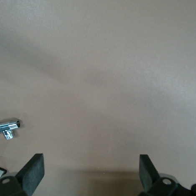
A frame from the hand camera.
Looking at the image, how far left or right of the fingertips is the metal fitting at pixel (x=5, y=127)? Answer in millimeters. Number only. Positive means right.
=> -192
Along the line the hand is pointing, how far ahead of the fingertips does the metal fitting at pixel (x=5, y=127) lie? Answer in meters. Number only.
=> 0.172
